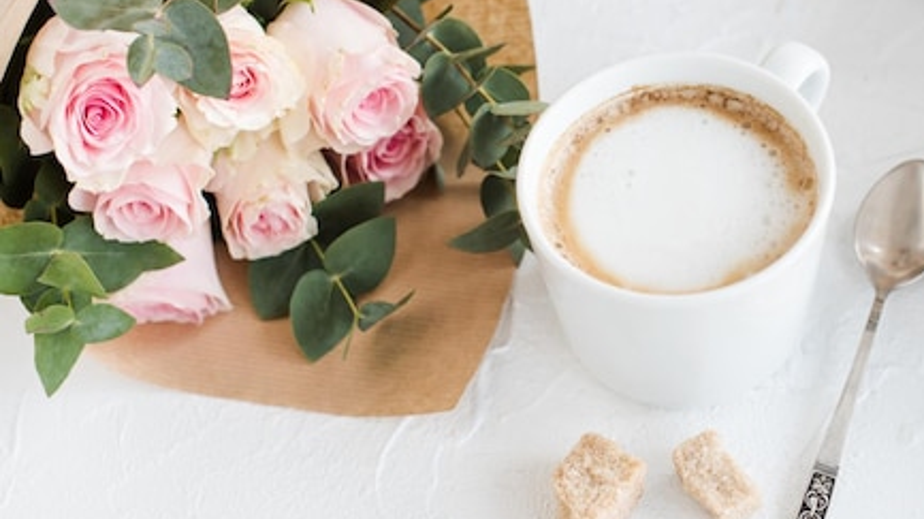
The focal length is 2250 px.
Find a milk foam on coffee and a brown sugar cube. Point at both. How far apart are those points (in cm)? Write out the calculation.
Milk foam on coffee: at (679, 189), depth ~ 62.5 cm
Brown sugar cube: at (596, 496), depth ~ 61.0 cm
Difference across the image ~ 8.7 cm
Depth difference = 62.5 - 61.0 = 1.5 cm
Straight-line distance = sqrt(difference across the image**2 + depth difference**2) = sqrt(8.7**2 + 1.5**2) = 8.8 cm
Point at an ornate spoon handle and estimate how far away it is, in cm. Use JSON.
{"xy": [833, 445], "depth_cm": 62.4}
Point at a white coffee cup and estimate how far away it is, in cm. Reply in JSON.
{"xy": [709, 317], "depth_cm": 59.7}
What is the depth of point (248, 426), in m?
0.646
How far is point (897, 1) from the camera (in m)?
0.713
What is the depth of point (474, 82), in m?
0.658
